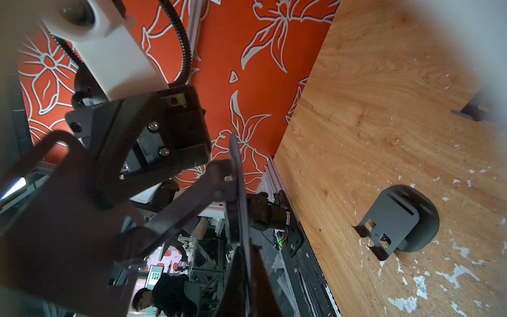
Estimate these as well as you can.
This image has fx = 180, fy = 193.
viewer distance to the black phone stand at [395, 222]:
24.9 cm
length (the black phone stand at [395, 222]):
11.2 cm
